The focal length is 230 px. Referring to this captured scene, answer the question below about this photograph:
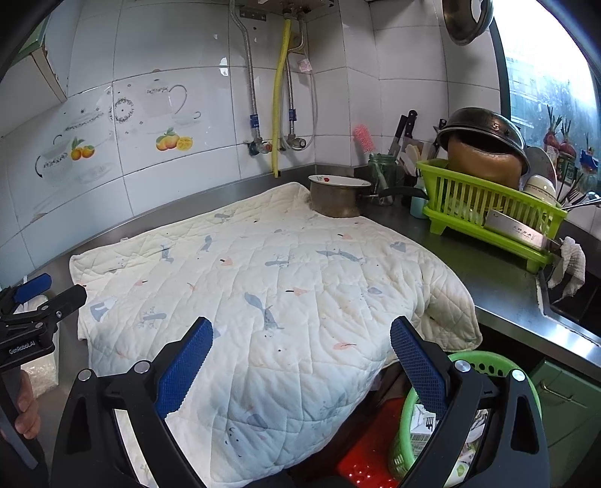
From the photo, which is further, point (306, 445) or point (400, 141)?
point (400, 141)

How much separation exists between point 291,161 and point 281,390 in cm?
70.7

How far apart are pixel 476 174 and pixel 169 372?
59.0cm

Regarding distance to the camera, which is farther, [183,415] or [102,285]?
[102,285]

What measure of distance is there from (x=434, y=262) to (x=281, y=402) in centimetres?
36.7

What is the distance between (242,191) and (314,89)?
45.3 cm

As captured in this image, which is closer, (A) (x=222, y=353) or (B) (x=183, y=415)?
(B) (x=183, y=415)

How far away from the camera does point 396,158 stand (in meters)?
0.671

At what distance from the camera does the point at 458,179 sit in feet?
1.378

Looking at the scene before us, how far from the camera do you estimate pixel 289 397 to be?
0.703 ft

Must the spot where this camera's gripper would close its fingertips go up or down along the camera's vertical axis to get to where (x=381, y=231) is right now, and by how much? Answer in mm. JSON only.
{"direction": "up", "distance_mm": 97}

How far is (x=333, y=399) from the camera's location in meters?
0.220

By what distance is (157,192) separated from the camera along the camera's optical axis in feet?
1.580

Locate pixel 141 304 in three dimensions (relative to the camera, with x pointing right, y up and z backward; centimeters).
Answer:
(-29.3, -9.1, -34.9)

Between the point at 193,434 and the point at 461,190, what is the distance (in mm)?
647

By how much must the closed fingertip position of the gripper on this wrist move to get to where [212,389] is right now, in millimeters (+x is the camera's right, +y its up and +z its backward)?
(-102, -118, -92)

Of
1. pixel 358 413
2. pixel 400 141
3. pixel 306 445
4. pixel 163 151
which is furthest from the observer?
pixel 400 141

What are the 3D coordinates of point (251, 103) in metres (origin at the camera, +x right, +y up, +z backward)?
(-0.142, 0.445, -0.561)

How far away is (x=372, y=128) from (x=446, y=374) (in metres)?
0.881

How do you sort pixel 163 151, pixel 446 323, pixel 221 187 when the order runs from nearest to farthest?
pixel 446 323
pixel 163 151
pixel 221 187

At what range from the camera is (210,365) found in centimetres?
25.1

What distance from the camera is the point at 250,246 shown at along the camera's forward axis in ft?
1.678

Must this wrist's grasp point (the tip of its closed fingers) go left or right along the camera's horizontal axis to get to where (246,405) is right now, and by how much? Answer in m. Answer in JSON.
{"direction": "left", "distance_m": 0.057}

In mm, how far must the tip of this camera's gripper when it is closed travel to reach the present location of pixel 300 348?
164

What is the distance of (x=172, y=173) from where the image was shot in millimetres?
494

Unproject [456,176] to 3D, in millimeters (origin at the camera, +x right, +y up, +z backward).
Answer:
(355, 177, -412)

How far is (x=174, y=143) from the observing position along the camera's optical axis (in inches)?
18.37
